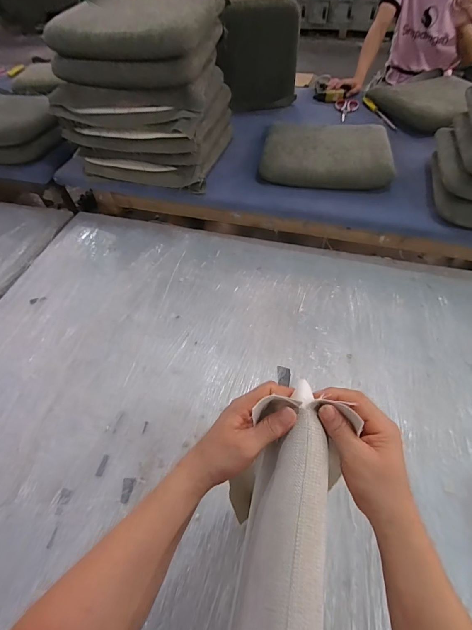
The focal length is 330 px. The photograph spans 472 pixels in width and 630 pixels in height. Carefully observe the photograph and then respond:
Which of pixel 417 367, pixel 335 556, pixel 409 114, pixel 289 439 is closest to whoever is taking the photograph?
pixel 289 439

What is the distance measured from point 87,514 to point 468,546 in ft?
2.493

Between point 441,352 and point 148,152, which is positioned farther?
point 148,152

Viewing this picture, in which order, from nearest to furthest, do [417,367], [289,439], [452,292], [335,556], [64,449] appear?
[289,439] → [335,556] → [64,449] → [417,367] → [452,292]

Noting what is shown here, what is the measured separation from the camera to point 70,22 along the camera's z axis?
909 mm

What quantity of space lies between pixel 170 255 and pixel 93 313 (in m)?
0.326

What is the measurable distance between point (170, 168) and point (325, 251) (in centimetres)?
59.0

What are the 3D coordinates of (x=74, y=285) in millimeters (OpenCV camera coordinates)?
(-532, -95, 1075)

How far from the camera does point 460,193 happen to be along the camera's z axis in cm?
94.5

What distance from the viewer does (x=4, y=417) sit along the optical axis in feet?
2.640

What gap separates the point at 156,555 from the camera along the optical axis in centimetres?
32.2

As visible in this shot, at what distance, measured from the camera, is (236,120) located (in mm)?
1448

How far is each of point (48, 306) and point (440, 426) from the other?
1.132 metres

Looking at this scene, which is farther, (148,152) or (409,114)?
(409,114)

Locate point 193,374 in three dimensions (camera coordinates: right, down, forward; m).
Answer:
(-0.115, 0.160, 0.868)

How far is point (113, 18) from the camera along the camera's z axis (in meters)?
0.919

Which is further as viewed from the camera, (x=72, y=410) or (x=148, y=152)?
(x=148, y=152)

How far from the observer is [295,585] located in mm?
256

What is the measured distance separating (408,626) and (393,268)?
96.0cm

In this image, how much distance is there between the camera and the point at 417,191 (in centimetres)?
107.6

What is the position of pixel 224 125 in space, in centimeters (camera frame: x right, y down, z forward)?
(-4.5, -70.3, 125.6)

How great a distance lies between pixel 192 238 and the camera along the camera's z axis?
119.0cm

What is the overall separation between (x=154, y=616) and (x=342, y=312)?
825mm
